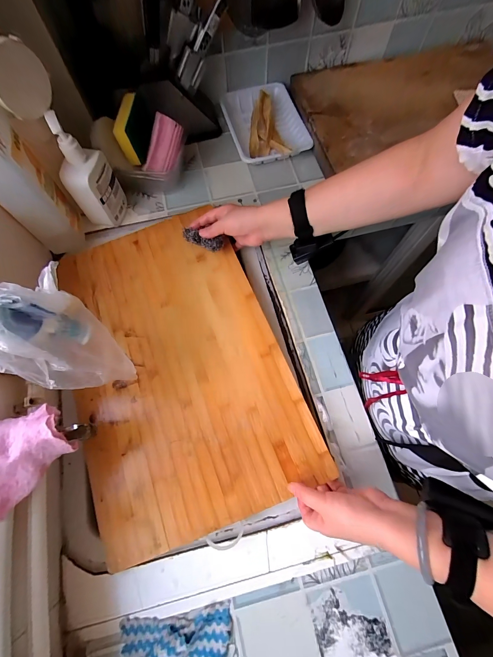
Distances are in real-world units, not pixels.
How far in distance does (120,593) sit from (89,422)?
0.24 m

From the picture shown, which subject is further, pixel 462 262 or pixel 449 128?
pixel 449 128

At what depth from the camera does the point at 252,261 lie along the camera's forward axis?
572mm

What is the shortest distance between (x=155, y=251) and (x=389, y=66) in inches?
29.98

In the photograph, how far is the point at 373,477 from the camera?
0.42m

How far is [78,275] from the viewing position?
549 millimetres

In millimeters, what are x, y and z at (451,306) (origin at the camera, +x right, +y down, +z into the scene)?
(175, -18, 241)

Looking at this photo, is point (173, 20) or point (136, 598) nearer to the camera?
point (136, 598)

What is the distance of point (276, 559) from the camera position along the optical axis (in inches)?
14.86

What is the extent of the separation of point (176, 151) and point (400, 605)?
867 millimetres

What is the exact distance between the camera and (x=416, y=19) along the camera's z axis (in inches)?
27.93

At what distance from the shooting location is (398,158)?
35.2cm

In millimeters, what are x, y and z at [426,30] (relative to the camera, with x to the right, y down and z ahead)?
(446, -735, 731)

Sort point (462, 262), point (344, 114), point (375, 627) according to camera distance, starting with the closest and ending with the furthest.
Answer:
1. point (462, 262)
2. point (375, 627)
3. point (344, 114)

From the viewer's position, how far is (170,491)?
39.6 centimetres

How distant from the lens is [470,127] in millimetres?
258

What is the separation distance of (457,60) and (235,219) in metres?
0.81

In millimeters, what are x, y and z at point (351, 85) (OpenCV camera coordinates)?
(252, -580, 700)

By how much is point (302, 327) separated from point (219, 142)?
522mm

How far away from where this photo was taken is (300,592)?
1.198ft

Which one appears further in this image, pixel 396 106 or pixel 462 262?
pixel 396 106

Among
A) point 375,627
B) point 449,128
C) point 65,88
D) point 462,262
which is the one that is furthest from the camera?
point 65,88

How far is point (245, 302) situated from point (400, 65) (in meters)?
0.77
